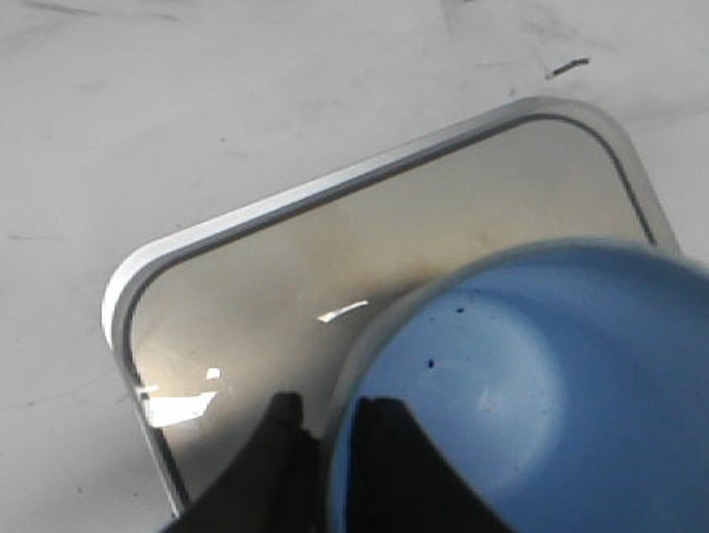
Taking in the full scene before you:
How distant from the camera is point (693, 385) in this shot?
14.6 centimetres

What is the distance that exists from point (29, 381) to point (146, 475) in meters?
0.041

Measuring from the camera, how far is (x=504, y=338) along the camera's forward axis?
175 mm

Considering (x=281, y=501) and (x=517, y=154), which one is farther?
(x=517, y=154)

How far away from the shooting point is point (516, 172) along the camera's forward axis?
20.2 cm

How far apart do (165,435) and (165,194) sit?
0.074 meters

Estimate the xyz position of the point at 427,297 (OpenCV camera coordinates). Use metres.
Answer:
(0.016, 0.007, 0.172)

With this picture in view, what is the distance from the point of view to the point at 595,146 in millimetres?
207

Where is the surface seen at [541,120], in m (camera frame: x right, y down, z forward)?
(0.048, -0.037, 0.205)

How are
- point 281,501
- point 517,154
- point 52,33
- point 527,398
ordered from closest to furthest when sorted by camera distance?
1. point 281,501
2. point 527,398
3. point 517,154
4. point 52,33

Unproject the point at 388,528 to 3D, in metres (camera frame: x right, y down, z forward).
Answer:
(0.003, 0.026, 0.080)

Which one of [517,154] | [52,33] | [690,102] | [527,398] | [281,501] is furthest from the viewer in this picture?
[690,102]

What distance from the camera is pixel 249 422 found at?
0.189 meters

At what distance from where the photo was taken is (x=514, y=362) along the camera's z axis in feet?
0.576

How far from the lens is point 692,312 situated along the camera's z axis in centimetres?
14.1

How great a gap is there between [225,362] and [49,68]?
0.105 m

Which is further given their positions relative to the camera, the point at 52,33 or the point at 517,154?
the point at 52,33

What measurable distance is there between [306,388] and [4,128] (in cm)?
11.6

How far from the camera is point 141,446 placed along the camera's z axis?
0.728ft

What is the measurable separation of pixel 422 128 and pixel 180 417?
0.111m

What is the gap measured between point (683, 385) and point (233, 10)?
16.3 centimetres

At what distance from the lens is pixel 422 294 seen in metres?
0.174

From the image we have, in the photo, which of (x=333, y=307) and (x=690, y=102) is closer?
(x=333, y=307)
